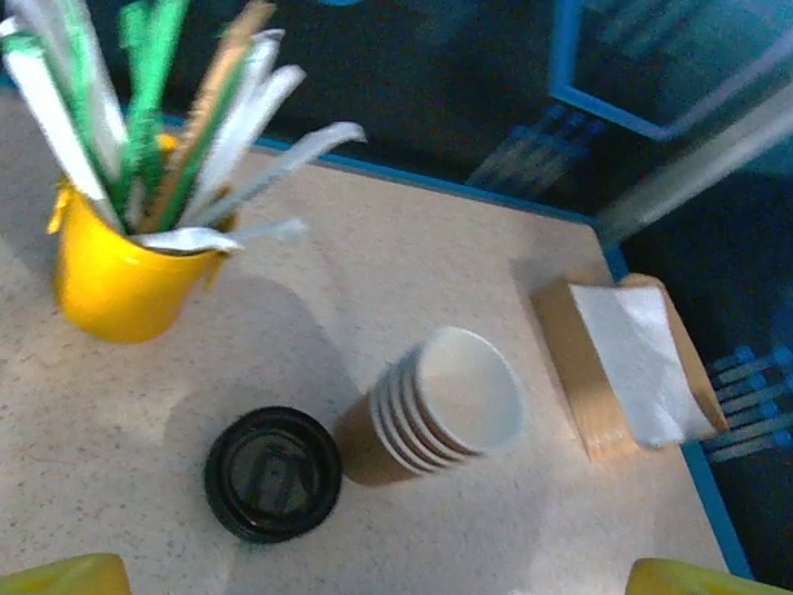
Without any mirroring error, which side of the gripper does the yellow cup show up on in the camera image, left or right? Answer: Left.
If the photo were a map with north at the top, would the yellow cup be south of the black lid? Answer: No.
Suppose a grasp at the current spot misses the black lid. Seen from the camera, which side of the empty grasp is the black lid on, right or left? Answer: Left.
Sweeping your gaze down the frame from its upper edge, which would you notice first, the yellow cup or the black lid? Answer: The yellow cup.
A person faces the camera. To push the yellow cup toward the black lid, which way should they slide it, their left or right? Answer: Left.
